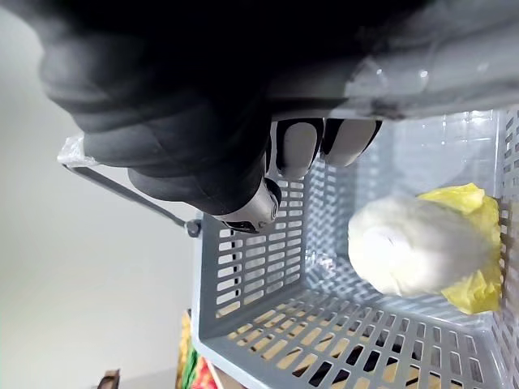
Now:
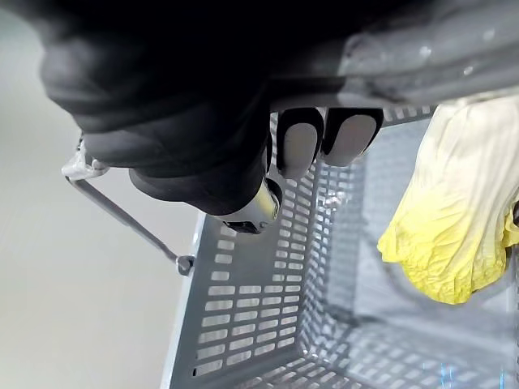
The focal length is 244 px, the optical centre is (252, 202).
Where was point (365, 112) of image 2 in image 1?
on the gripper
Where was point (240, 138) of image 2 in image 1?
on the gripper
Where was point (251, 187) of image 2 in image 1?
on the gripper
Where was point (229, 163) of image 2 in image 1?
on the gripper
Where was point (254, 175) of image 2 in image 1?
on the gripper
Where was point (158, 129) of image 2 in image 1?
on the gripper
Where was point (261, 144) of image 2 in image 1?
on the gripper
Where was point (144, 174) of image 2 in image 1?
on the gripper
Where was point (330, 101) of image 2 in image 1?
on the gripper
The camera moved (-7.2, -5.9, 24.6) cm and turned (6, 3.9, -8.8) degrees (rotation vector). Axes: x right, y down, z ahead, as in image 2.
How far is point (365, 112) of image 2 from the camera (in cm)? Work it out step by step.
In image 1: it moves with the camera, so can't triangulate
Estimated depth ≈ 8.1 cm
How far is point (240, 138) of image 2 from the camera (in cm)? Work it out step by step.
In image 1: it moves with the camera, so can't triangulate
Estimated depth ≈ 6.1 cm
